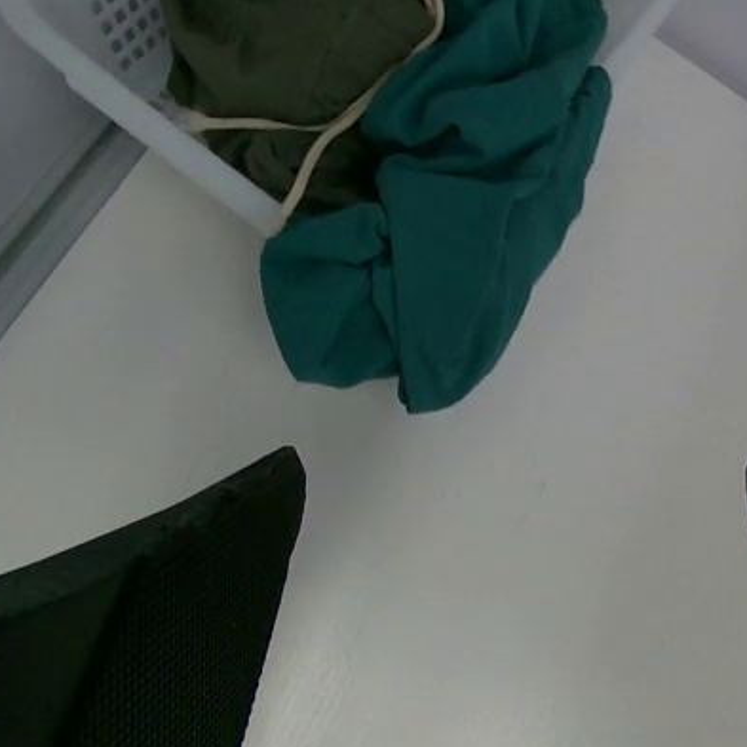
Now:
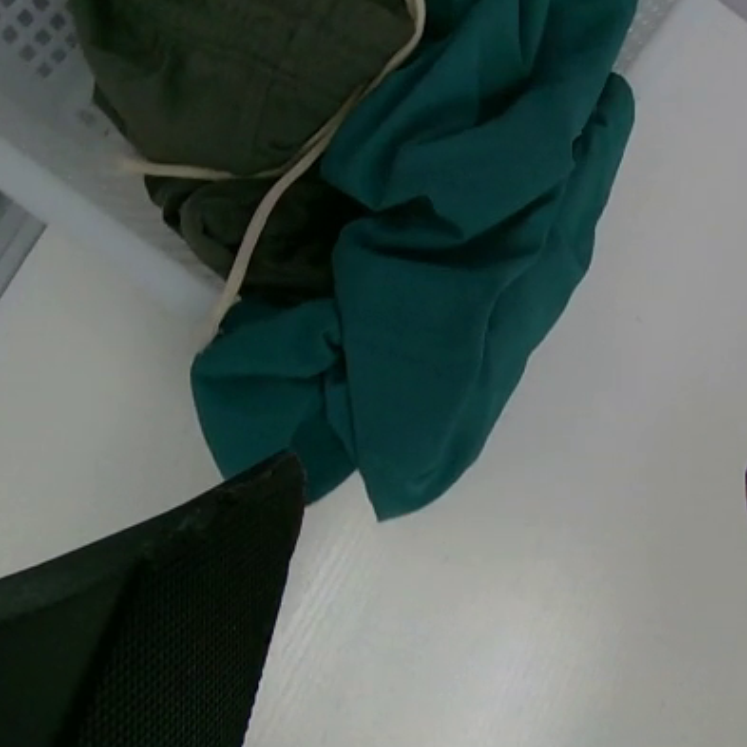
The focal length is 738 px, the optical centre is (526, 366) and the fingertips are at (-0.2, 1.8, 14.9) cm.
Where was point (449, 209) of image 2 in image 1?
[473, 135]
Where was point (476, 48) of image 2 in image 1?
[485, 37]
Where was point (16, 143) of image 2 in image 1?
[125, 83]
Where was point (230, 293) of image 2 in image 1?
[294, 200]
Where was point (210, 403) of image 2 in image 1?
[274, 284]
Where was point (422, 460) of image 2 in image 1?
[453, 342]
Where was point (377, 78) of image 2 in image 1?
[407, 58]
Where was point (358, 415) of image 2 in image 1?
[400, 296]
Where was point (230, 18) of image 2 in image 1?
[293, 6]
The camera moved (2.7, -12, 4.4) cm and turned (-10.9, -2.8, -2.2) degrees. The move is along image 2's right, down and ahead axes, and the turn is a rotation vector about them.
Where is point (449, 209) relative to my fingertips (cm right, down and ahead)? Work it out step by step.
Match in image 1: (473, 135)
Lens distortion: small
Without the rotation = (473, 135) rotated by (10.9, 2.8, 2.2) degrees = (519, -32)
Parallax in y = -32 − 209 = -241 px
Pixels from centre = -32 − 366 = -398 px
Depth = (focal length × move down − pixels from centre × move ahead) ÷ parallax = (738 × (-12) − (-398) × 4.4) ÷ (-241) = (-8856 − (-1751.2)) ÷ (-241) = -7104.8 ÷ (-241) = 29.5 cm
Right of the camera = (x − centre x) × depth ÷ focal length = (449 − 526) × 29.5 ÷ 738 = -3.1 cm
Down from the camera = (y − centre y) × depth ÷ focal length = (209 − 366) × 29.5 ÷ 738 = -6.3 cm
From the fingertips = (right, down, depth) − fingertips = (-3.1, -6.3, 29.5) − (-0.2, 1.8, 14.9) = (-2.9, -8.1, 14.6) cm
If I closed now, would that point be between the fingertips? no
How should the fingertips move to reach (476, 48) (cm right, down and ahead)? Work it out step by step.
Match in image 1: (485, 37)
Lens distortion: small
Without the rotation = (485, 37) rotated by (10.9, 2.8, 2.2) degrees = (536, -150)
Parallax in y = -150 − 48 = -198 px
Pixels from centre = -150 − 366 = -516 px
Depth = (focal length × move down − pixels from centre × move ahead) ÷ parallax = (738 × (-12) − (-516) × 4.4) ÷ (-198) = (-8856 − (-2270.4)) ÷ (-198) = -6585.6 ÷ (-198) = 33.3 cm
Right of the camera ≈ -2.3 cm
Down from the camera ≈ -14.5 cm
From the fingertips = (right, down, depth) − fingertips = (-2.3, -14.5, 33.3) − (-0.2, 1.8, 14.9) = (-2.1, -16.3, 18.4) cm
If I closed now, would that point be between the fingertips? no
